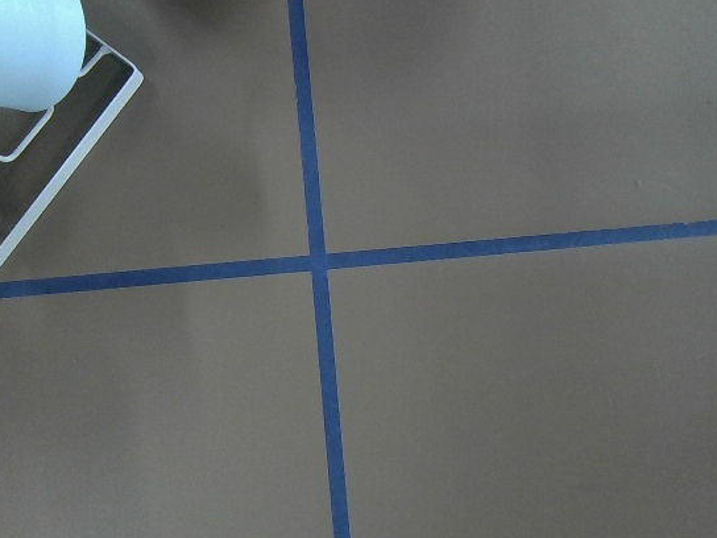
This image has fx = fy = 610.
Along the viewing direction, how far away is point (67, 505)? 363mm
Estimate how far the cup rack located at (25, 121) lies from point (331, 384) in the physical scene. 243mm
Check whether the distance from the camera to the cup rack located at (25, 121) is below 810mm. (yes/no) yes
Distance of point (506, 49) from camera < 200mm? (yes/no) no
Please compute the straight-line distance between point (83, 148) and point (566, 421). 336mm
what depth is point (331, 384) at 373mm
